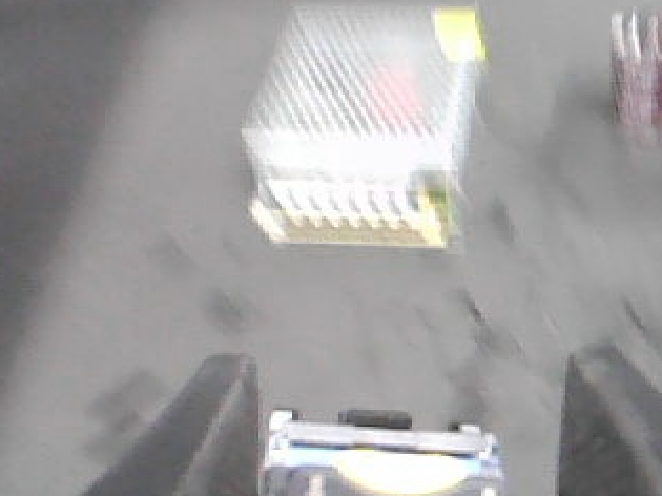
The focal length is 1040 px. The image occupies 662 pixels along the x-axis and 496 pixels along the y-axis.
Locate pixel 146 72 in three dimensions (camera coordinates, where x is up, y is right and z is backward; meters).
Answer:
(0.107, -0.112, -0.636)

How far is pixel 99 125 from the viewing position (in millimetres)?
601

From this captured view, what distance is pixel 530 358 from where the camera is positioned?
0.423 m

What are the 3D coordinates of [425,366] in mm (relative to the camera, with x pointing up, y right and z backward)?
(-49, 39, -429)

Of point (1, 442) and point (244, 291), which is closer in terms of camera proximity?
point (1, 442)

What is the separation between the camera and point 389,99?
1.663 feet

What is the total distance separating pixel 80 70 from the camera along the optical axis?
650 mm

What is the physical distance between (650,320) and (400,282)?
0.363ft

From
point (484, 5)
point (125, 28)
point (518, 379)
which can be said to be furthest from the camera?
point (125, 28)

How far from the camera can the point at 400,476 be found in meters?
0.117

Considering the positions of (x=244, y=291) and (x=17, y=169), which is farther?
(x=17, y=169)

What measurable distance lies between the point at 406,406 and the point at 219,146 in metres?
0.212

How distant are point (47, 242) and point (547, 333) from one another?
253 mm

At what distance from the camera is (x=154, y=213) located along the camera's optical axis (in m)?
0.533

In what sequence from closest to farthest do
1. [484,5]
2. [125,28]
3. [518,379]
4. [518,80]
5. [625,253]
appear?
[518,379] → [625,253] → [518,80] → [484,5] → [125,28]

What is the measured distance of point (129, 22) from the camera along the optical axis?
685 mm

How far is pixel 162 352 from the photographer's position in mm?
461

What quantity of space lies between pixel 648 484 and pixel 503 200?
1.358 ft

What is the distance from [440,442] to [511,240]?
14.07 inches

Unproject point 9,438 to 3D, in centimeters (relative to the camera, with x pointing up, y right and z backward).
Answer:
(-7.6, -12.9, -44.1)

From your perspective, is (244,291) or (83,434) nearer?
(83,434)

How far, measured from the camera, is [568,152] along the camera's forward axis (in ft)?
1.693

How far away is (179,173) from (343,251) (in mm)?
116
